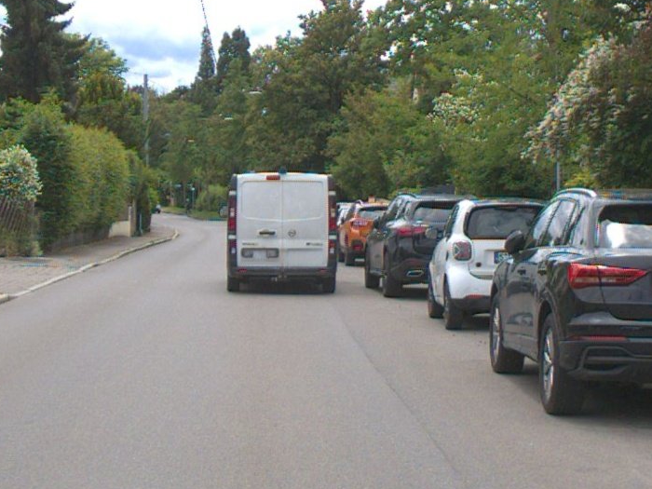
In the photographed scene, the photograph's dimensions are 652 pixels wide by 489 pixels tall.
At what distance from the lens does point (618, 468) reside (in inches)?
337

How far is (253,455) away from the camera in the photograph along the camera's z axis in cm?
870

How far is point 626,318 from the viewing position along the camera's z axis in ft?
33.6

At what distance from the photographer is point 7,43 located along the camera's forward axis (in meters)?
55.8

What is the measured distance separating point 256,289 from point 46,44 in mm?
32203

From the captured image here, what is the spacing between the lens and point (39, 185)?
1517 inches

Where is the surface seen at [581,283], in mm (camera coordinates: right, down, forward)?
(1762, 258, 10449)

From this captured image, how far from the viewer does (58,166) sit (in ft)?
137

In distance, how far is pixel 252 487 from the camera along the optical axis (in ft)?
25.5

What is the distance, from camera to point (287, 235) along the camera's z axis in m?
24.3

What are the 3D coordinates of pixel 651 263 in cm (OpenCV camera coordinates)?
(221, 12, 1025)

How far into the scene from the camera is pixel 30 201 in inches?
1503

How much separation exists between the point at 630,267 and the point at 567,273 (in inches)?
18.4

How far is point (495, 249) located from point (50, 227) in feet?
85.2

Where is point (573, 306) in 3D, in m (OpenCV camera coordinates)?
(1.72, 0.41, 10.54)

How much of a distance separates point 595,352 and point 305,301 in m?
12.0

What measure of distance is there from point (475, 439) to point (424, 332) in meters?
7.39
